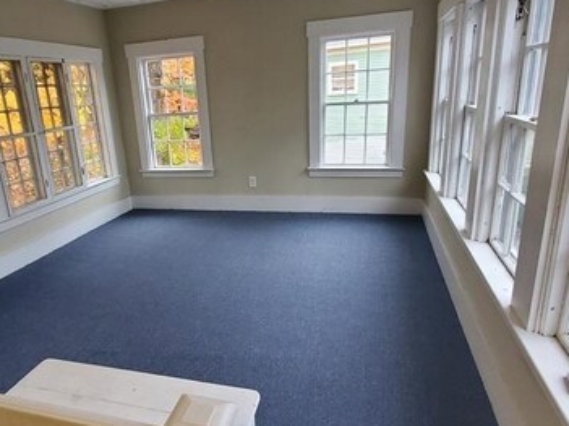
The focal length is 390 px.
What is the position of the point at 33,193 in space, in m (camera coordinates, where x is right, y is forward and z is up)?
(-2.42, 3.43, 0.19)

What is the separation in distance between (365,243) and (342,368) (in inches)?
66.6

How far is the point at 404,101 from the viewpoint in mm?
4046

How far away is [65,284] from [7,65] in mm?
1985

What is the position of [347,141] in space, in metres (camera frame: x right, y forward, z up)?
(0.63, 4.35, 0.78)

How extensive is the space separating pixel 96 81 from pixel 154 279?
255 centimetres

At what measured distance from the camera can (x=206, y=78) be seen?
4275 mm

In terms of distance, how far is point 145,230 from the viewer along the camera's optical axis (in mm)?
4149

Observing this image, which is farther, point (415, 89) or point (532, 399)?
point (415, 89)

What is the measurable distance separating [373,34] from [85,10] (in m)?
3.06

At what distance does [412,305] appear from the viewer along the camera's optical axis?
2744 mm

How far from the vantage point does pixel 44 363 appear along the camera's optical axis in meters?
1.58

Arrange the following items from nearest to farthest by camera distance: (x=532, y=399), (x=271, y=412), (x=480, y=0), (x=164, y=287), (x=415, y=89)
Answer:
(x=532, y=399), (x=271, y=412), (x=480, y=0), (x=164, y=287), (x=415, y=89)

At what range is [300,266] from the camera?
3.29 meters

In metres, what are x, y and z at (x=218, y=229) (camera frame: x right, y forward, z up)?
(-0.75, 4.15, -0.17)

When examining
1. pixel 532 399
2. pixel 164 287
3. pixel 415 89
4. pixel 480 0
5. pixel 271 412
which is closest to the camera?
pixel 532 399

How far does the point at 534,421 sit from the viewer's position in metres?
1.50

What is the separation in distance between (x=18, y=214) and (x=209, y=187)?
6.97 ft

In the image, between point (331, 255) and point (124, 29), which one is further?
point (124, 29)

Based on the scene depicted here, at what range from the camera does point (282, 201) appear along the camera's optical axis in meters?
4.61

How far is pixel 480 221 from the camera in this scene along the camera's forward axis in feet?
7.75

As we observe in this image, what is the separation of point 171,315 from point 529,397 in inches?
76.7

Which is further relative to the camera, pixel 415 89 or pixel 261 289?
pixel 415 89
